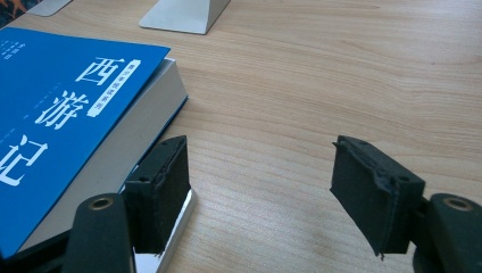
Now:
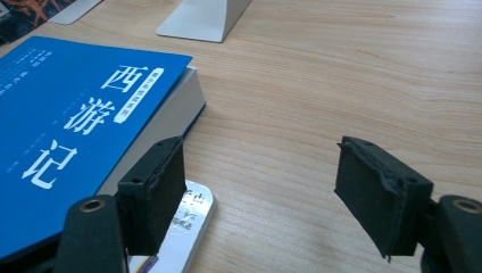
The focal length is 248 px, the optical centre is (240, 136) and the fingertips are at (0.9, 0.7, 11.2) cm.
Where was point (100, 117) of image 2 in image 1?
[73, 111]
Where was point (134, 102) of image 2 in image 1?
[109, 96]
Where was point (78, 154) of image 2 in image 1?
[48, 150]
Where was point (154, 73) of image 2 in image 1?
[130, 65]
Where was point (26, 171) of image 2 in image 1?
out of view
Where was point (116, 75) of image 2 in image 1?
[92, 67]
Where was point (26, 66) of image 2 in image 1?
out of view
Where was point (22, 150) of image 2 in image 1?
out of view
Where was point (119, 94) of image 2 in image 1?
[94, 87]
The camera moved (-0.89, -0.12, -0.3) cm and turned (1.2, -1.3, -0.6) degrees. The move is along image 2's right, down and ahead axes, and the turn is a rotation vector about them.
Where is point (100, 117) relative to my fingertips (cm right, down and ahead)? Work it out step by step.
In image 1: (73, 111)
Lens distortion: small
Corrected for the turn = (73, 111) rotated by (-1.2, 1.3, 0.6) degrees = (82, 115)
Parallax in x = 82 - 100 = -18 px
Pixels from centre = 82 - 240 = -158 px
Depth = (focal length * move right - pixels from centre * move ahead) / parallax = (248 * (-0.89) - (-158) * (-0.3)) / (-18) = (-220.72 - 47.4) / (-18) = -268.12 / (-18) = 14.9 cm
Right of the camera = (x - centre x) * depth / focal length = (100 - 240) * 14.9 / 248 = -8.4 cm
Down from the camera = (y - centre y) * depth / focal length = (117 - 136) * 14.9 / 248 = -1.1 cm
Offset = (right, down, depth) - fingertips = (-8.4, -1.1, 14.9) - (0.9, 0.7, 11.2) = (-9.3, -1.8, 3.7) cm
Between the fingers? no
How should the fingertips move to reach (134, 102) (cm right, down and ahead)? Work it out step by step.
In image 1: (109, 96)
Lens distortion: small
Corrected for the turn = (109, 96) rotated by (-1.2, 1.3, 0.6) degrees = (117, 100)
Parallax in x = 117 - 134 = -17 px
Pixels from centre = 117 - 240 = -123 px
Depth = (focal length * move right - pixels from centre * move ahead) / parallax = (248 * (-0.89) - (-123) * (-0.3)) / (-17) = (-220.72 - 36.9) / (-17) = -257.62 / (-17) = 15.2 cm
Right of the camera = (x - centre x) * depth / focal length = (134 - 240) * 15.2 / 248 = -6.5 cm
Down from the camera = (y - centre y) * depth / focal length = (102 - 136) * 15.2 / 248 = -2.1 cm
Offset = (right, down, depth) - fingertips = (-6.5, -2.1, 15.2) - (0.9, 0.7, 11.2) = (-7.4, -2.8, 4.0) cm
Between the fingers? no
